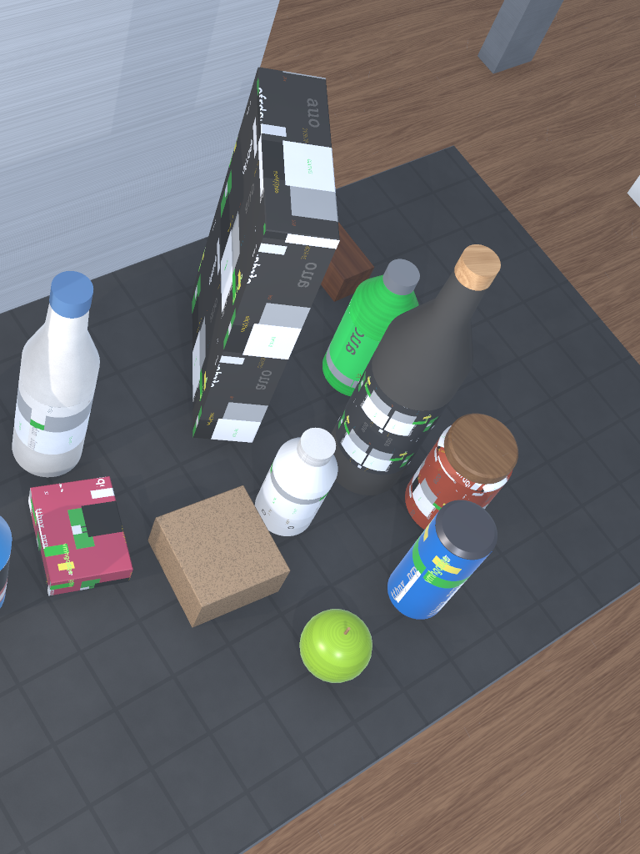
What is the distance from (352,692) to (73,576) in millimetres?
250

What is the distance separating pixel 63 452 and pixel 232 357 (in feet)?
0.538

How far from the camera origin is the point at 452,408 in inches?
47.51

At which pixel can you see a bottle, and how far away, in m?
(411, 379), 0.973 m

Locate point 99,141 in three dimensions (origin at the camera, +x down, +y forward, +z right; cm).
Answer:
(-37.3, 159.6, -28.8)

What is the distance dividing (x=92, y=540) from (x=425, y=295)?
462 millimetres

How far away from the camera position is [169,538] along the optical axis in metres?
1.002

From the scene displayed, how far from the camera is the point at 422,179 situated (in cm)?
136.0

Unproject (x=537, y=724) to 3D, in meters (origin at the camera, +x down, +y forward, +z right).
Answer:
(0.509, 2.096, 0.374)

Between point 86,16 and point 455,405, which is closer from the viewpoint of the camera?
point 455,405

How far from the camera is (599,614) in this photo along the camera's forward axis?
2243 mm

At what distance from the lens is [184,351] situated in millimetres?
1157

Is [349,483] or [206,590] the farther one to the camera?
[349,483]

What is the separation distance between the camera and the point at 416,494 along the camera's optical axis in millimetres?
1104

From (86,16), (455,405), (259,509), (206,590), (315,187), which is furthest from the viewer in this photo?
(86,16)

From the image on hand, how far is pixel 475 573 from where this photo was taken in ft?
3.661

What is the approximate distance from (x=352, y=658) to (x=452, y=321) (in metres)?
0.282

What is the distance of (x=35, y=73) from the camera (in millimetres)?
1419
